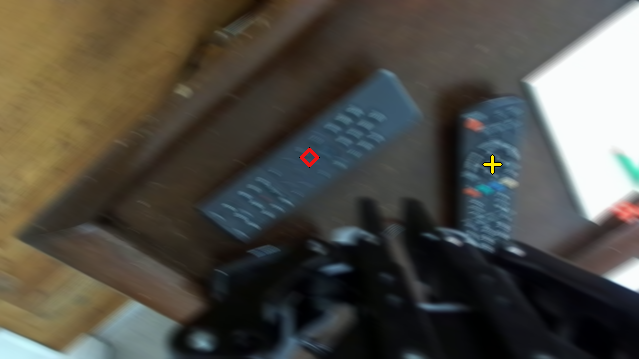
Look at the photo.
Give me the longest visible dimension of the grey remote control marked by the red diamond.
roughly 16.9 cm
